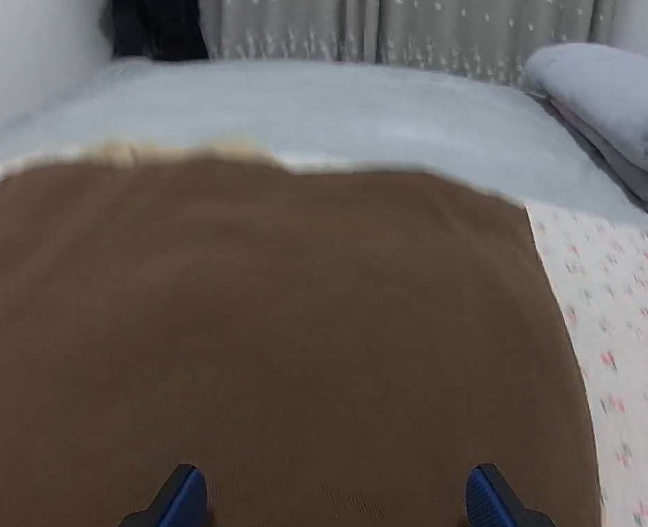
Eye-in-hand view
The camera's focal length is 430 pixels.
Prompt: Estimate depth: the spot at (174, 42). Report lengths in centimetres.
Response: ~201.1cm

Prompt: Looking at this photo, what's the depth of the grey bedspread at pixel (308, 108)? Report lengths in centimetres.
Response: ~70.6cm

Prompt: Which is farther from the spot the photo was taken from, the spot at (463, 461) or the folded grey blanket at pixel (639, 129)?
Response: the folded grey blanket at pixel (639, 129)

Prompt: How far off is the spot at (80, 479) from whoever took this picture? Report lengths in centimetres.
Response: ~13.1cm

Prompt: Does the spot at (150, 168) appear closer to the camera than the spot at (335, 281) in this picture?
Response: no

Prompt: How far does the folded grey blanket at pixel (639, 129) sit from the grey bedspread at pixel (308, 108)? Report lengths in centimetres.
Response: ~54.4cm

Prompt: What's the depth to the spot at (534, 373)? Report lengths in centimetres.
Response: ~16.6cm

